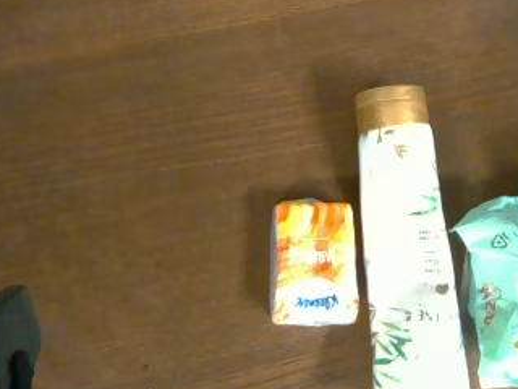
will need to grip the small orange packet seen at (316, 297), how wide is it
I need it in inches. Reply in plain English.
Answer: It measures about 2.1 inches.
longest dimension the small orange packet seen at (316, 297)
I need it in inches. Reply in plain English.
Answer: Estimated 3.1 inches.
